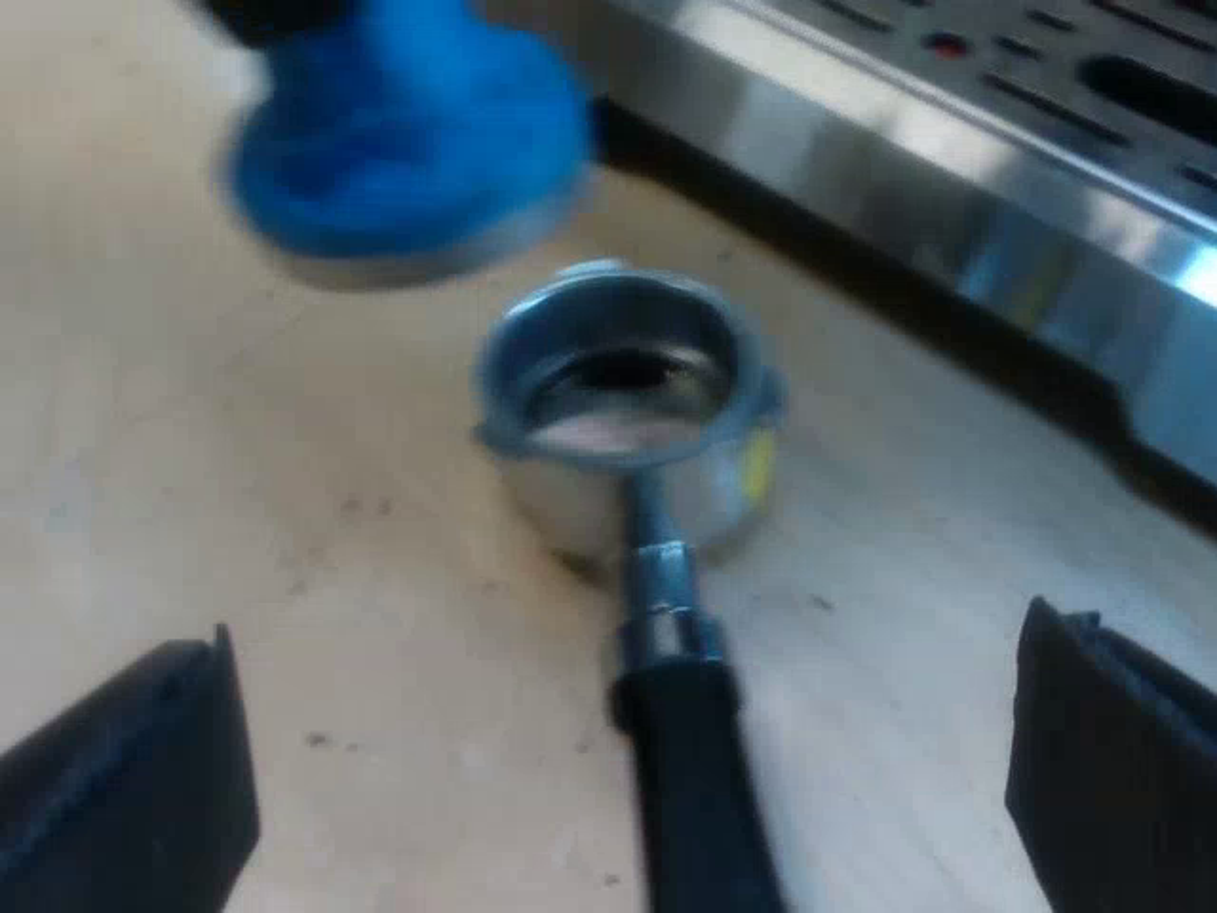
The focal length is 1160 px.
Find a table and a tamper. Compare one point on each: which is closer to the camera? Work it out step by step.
Table: at (284, 535), depth ≈ 25.2 cm
Tamper: at (407, 134), depth ≈ 14.0 cm
Compare the depths: 14.0 < 25.2
Closer: tamper
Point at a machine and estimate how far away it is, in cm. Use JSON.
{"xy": [987, 172], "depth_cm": 25.2}
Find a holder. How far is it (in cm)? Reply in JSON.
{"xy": [628, 411], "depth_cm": 25.5}
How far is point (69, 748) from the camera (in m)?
0.085
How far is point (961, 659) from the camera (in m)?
0.235
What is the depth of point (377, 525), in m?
0.254
